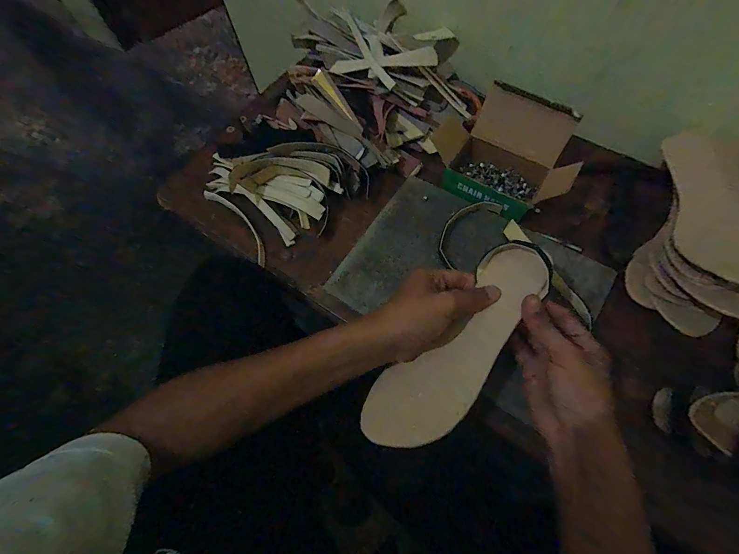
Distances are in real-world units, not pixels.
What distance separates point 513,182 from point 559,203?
75 millimetres

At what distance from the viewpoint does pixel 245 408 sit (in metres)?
0.309

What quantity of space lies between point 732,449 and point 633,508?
5.71 inches

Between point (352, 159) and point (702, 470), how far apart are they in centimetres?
51.8

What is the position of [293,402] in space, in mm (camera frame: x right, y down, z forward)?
(-70, 116, 317)

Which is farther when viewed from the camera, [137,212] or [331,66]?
[331,66]

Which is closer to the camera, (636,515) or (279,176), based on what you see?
(636,515)

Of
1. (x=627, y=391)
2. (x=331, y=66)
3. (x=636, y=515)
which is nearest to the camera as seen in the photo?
(x=636, y=515)

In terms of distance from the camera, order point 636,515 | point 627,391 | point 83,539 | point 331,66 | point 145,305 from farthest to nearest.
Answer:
point 331,66, point 145,305, point 627,391, point 636,515, point 83,539

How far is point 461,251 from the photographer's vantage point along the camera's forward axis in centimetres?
43.7

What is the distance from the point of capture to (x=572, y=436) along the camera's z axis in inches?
10.99

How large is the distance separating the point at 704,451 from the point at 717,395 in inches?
2.16

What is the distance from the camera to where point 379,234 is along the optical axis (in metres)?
0.459

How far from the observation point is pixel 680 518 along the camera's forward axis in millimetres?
323

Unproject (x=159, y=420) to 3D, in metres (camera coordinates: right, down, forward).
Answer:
(-0.182, 0.124, 0.298)

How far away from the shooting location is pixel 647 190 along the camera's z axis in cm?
46.4

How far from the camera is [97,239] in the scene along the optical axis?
45.4cm

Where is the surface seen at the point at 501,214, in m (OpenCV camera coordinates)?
(0.176, -0.083, 0.459)

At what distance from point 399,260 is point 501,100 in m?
0.253

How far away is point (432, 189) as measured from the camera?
1.613 feet

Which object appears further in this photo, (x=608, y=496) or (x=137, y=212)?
(x=137, y=212)

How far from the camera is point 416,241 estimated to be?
17.77 inches

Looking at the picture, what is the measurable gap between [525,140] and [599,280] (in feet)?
0.681
